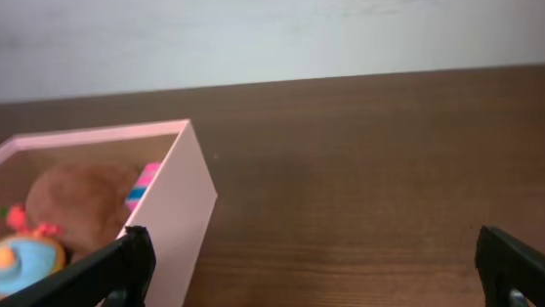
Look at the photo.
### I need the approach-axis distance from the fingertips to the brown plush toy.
17 cm or so.

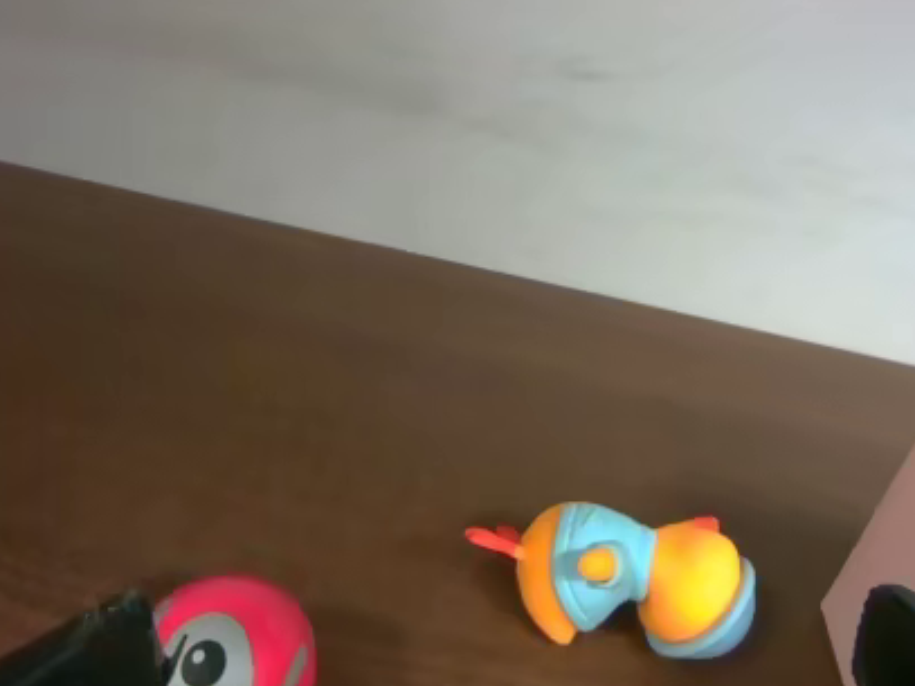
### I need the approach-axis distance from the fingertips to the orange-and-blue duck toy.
15 cm or so.

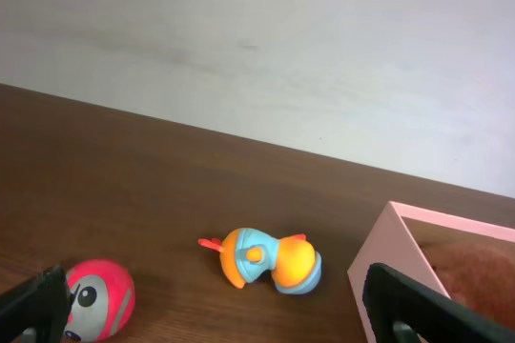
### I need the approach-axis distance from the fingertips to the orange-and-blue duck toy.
15 cm or so.

